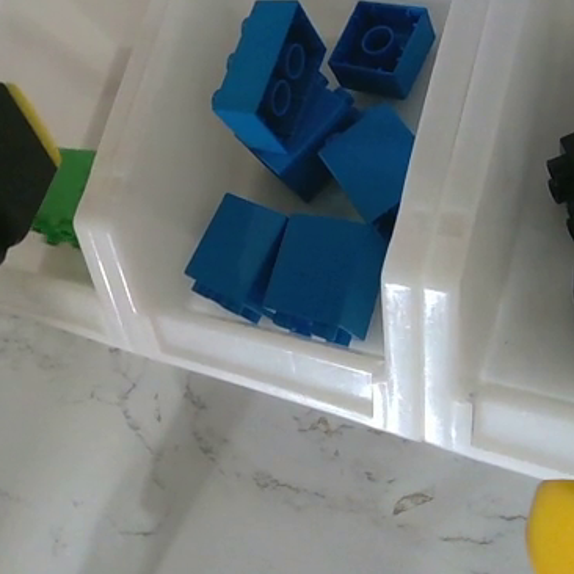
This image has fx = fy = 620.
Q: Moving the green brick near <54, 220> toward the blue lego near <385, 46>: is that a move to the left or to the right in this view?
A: right
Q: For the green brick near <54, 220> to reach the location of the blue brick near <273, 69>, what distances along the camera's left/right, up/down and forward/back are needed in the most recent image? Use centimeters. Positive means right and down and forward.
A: +10.4, -4.8, -8.6
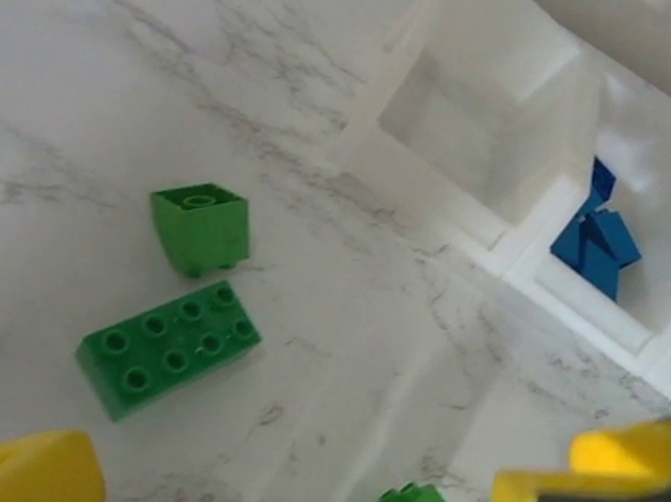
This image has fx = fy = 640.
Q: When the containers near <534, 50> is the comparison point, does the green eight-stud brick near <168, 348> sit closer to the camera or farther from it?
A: closer
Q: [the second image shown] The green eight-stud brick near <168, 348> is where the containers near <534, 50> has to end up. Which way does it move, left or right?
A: left
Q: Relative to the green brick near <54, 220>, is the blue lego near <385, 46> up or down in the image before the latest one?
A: up
